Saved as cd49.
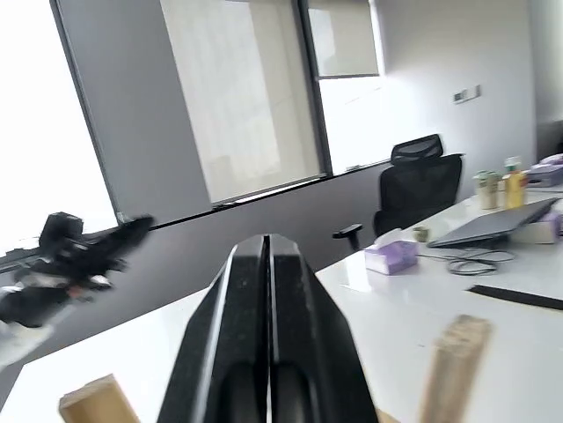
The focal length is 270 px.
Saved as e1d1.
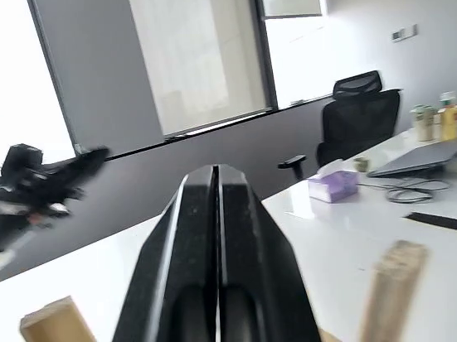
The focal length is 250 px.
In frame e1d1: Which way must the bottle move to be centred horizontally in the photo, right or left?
left
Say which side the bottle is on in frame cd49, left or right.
right
